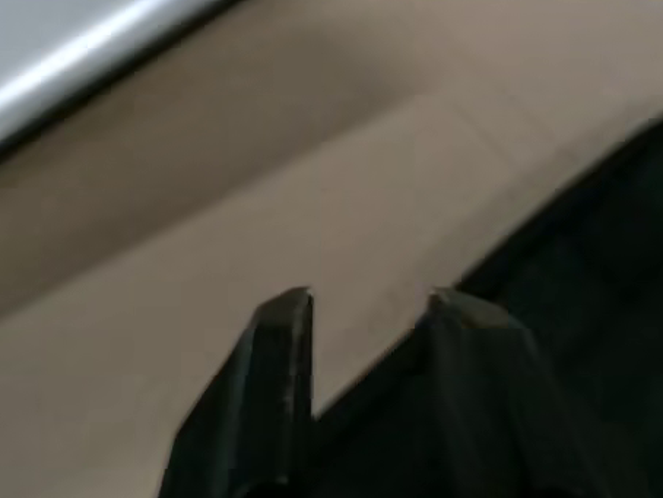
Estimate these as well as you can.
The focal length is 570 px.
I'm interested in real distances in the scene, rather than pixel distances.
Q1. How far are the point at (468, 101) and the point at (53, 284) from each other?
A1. 20.8 cm.

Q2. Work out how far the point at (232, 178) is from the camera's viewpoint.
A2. 24.3 cm.

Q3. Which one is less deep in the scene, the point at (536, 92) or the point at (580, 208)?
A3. The point at (580, 208).

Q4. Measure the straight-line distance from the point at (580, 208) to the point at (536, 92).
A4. 9.0 cm.

